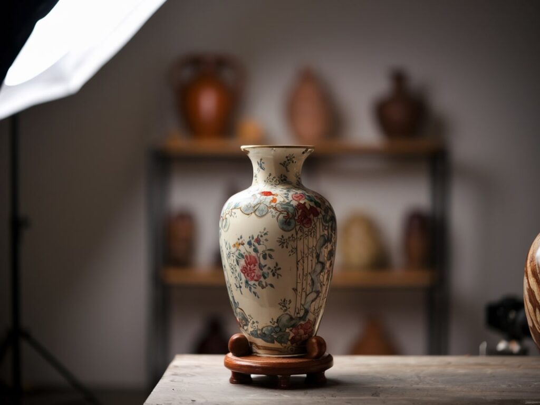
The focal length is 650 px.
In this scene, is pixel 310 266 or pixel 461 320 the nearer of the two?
pixel 310 266

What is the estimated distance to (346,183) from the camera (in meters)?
3.11

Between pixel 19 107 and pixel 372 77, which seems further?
pixel 372 77

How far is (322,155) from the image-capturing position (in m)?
3.10

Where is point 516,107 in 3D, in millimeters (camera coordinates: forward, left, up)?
(3098, -1174, 451)

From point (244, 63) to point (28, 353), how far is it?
1.77 metres

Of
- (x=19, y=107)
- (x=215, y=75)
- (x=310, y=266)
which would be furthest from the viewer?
(x=215, y=75)

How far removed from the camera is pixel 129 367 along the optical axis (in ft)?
10.4

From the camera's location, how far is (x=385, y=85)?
312 centimetres

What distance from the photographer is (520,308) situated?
5.51ft

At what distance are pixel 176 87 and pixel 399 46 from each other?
1.08m

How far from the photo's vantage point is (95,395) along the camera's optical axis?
10.2 feet

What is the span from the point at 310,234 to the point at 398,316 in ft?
6.80

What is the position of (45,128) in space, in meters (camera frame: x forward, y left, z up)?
(3.17, 1.09, 0.36)

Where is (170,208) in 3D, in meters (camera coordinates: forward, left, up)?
(3.13, 0.48, -0.03)

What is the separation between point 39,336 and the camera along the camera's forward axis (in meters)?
3.16

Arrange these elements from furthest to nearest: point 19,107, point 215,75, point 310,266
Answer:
point 215,75 > point 19,107 > point 310,266

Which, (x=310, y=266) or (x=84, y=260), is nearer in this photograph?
(x=310, y=266)

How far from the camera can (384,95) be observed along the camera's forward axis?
10.2 ft

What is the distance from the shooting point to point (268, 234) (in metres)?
1.17

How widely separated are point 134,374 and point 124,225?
0.73 metres

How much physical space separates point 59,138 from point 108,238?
0.54 metres

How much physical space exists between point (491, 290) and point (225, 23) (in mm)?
1805
